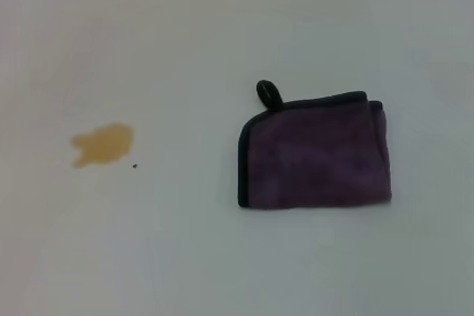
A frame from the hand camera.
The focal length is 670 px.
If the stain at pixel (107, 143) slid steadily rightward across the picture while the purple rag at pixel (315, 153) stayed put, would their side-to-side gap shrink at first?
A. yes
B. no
A
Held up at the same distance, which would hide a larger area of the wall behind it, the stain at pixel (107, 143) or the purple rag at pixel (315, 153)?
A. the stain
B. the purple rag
B
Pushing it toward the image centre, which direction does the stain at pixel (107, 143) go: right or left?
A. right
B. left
A
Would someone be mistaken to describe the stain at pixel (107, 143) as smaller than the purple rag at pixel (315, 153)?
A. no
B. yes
A
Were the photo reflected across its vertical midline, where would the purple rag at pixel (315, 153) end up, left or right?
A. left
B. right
A
